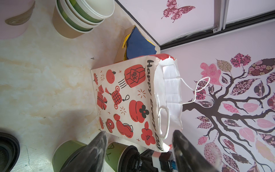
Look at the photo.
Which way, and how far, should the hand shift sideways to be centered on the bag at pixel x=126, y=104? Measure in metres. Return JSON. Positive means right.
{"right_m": -0.031}
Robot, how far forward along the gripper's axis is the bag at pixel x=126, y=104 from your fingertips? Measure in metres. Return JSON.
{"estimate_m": 0.144}
